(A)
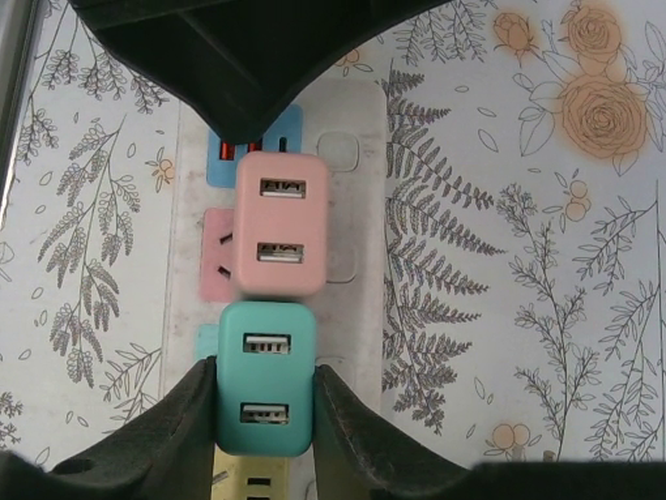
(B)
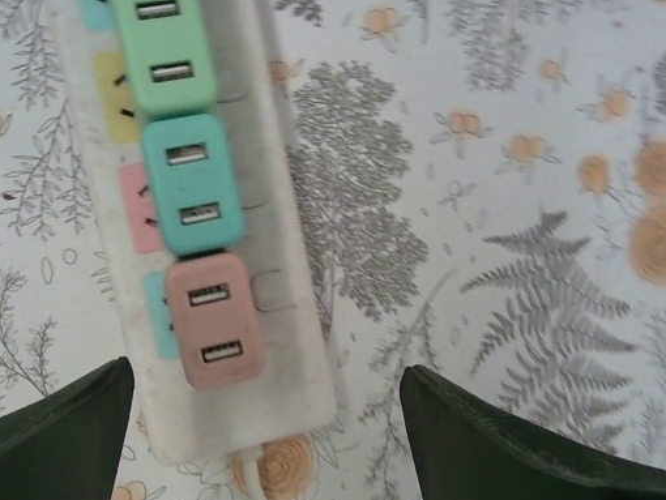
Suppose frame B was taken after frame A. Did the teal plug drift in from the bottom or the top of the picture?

the bottom

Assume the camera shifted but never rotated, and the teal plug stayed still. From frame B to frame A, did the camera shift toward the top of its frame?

yes

